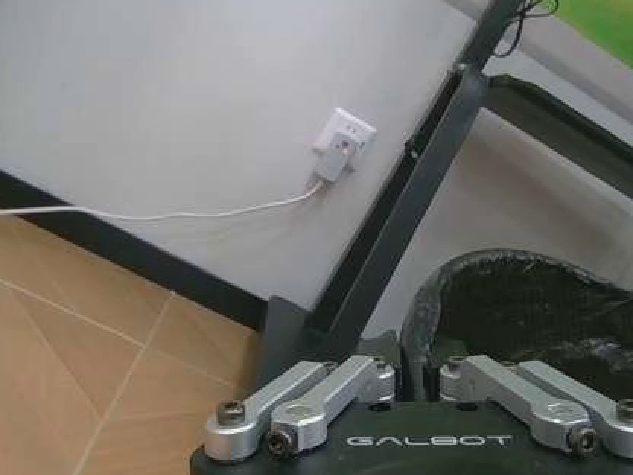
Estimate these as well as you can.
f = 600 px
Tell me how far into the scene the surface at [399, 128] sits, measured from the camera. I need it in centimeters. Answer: Its depth is about 108.1 centimeters.
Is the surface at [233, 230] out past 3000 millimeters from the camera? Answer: No
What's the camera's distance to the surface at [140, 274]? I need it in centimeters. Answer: 111.1 centimeters, roughly.
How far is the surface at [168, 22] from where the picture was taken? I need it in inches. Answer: Looks like 40.2 inches.
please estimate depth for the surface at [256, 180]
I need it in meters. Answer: Looks like 1.091 meters.
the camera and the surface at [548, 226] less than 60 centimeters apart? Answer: No
